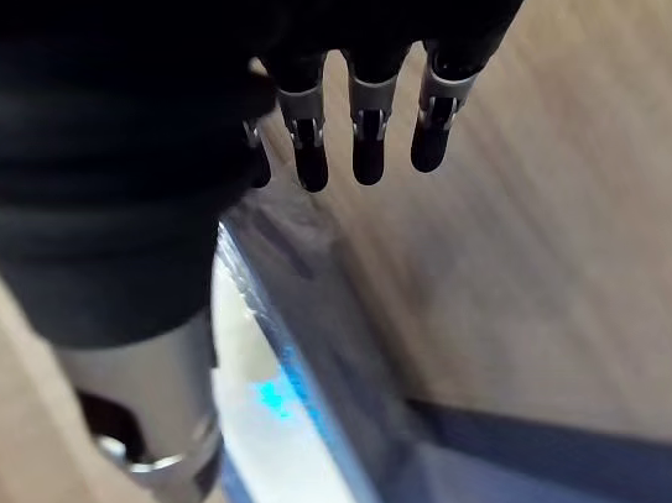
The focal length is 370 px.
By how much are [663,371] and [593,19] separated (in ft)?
0.369

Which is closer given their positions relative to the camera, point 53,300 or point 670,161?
point 53,300

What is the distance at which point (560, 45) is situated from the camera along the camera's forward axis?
0.361ft

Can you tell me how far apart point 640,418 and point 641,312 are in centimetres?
4.6

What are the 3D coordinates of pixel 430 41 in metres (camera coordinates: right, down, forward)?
(0.020, -0.045, 0.082)

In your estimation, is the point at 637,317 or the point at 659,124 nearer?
the point at 659,124

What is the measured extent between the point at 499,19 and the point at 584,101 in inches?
2.22

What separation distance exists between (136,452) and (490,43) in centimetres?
13.2

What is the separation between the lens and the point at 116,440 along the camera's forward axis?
9.3 centimetres

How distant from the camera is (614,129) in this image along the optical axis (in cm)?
10.8

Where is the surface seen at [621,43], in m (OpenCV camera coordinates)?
(0.073, -0.053, 0.098)

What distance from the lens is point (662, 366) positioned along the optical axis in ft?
0.410

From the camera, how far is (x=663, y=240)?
0.361ft

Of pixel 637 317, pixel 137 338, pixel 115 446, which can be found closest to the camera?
pixel 137 338

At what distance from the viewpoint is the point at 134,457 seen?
9.9cm

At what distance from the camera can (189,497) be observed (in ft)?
0.403

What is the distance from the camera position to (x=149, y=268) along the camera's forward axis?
6.1 cm

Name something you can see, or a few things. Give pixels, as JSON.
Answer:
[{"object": "blue folder", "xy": [365, 454]}]
